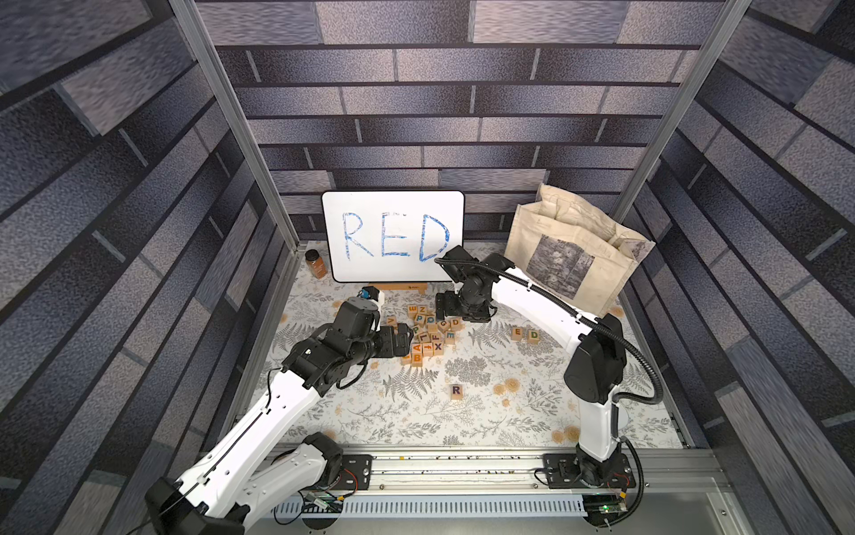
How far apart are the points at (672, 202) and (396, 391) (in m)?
0.935
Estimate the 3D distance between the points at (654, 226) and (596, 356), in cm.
72.4
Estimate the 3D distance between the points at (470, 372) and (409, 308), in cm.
26.9
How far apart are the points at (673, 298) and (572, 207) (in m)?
0.373
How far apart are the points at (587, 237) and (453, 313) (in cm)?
43.1
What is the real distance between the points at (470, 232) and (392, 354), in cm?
71.4
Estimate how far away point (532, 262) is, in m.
0.999
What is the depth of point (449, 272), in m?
0.714
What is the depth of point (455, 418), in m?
0.836
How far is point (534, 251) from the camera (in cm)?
98.2
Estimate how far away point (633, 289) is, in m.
1.093
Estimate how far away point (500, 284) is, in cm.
58.7
